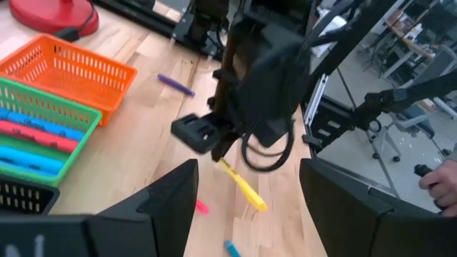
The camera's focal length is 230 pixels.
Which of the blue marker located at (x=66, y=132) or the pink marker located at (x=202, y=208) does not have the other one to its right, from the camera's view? The pink marker.
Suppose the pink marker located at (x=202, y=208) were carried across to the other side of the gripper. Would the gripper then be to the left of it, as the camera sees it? Yes.
